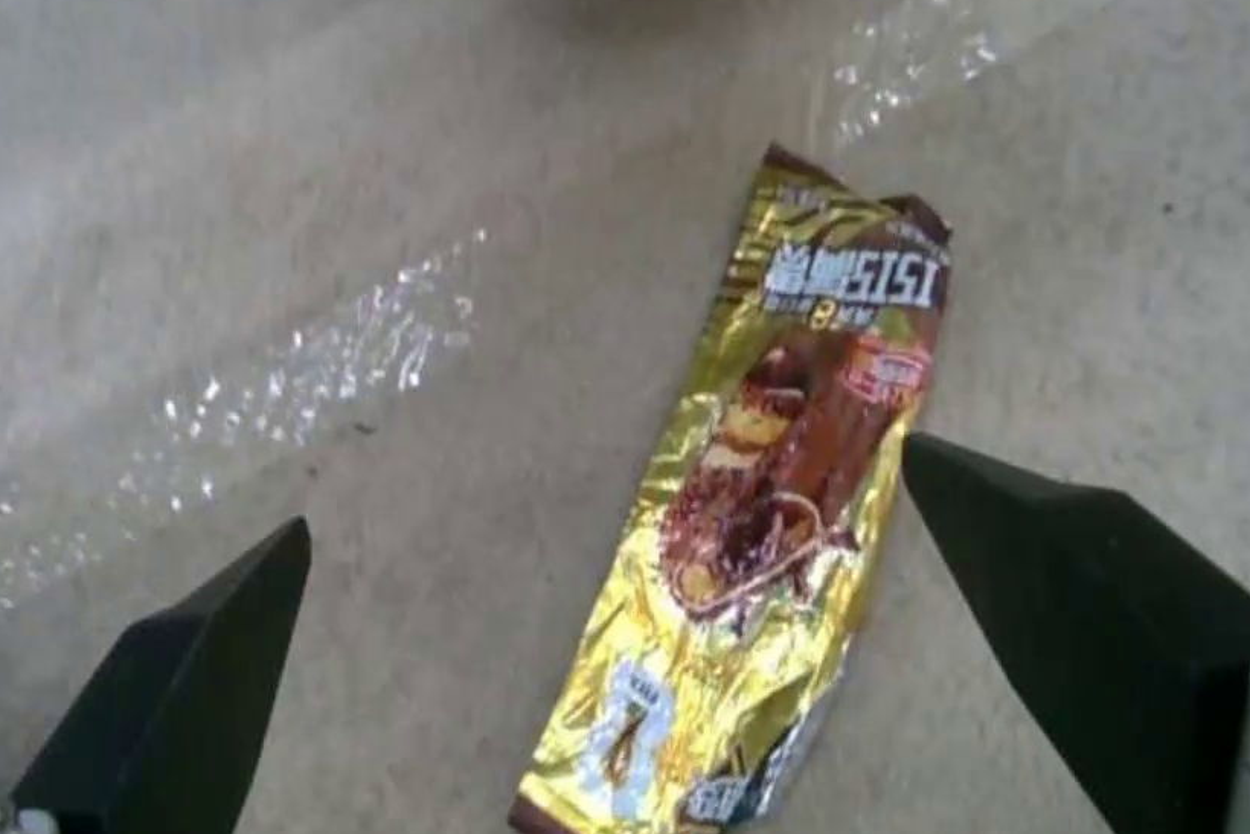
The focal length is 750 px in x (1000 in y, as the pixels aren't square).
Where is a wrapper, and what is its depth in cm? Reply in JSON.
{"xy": [755, 519], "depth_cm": 24.0}
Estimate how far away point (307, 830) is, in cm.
23.3
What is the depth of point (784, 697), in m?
0.22
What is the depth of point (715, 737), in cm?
21.7
